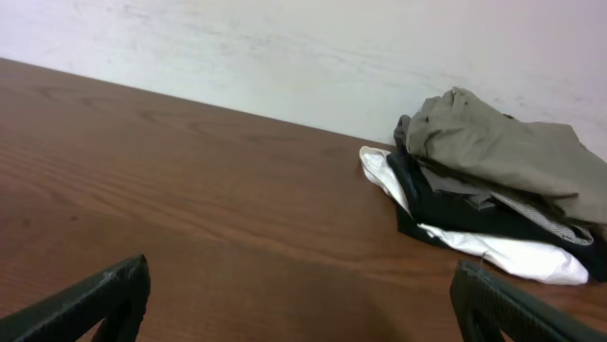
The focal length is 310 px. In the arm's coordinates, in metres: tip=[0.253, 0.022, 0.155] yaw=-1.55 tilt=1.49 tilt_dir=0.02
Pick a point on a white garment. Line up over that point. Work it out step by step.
White garment: pixel (534, 260)
Where the gripper would land: below the picture
Offset right in the picture ≈ 0.285 m
Offset up in the picture ≈ 0.189 m
Picture right, in the arm's axes = (cos(yaw), sin(yaw)) = (cos(-1.55), sin(-1.55)) = (0.021, -1.000)
Picture up, in the arm's axes = (-sin(yaw), cos(yaw)) = (1.000, 0.021)
Move = offset right × picture right + offset up × picture up = 0.285 × (0.021, -1.000) + 0.189 × (1.000, 0.021) = (0.195, -0.281) m
New position = tip + move = (0.253, 0.022) + (0.195, -0.281) = (0.448, -0.259) m
Distance to move = √(0.195² + (-0.281)²) = 0.342 m
Lined up to begin with (within 0.02 m)? 0.342 ≥ 0.02, so no
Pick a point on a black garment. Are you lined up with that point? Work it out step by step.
Black garment: pixel (439, 209)
Where the gripper would land: below the picture
Offset right in the picture ≈ 0.176 m
Offset up in the picture ≈ 0.226 m
Picture right, in the arm's axes = (cos(yaw), sin(yaw)) = (cos(-1.55), sin(-1.55)) = (0.021, -1.000)
Picture up, in the arm's axes = (-sin(yaw), cos(yaw)) = (1.000, 0.021)
Move = offset right × picture right + offset up × picture up = 0.176 × (0.021, -1.000) + 0.226 × (1.000, 0.021) = (0.230, -0.171) m
New position = tip + move = (0.253, 0.022) + (0.230, -0.171) = (0.483, -0.149) m
Distance to move = √(0.230² + (-0.171)²) = 0.287 m
Lined up (within 0.02 m)? 0.287 ≥ 0.02, so no
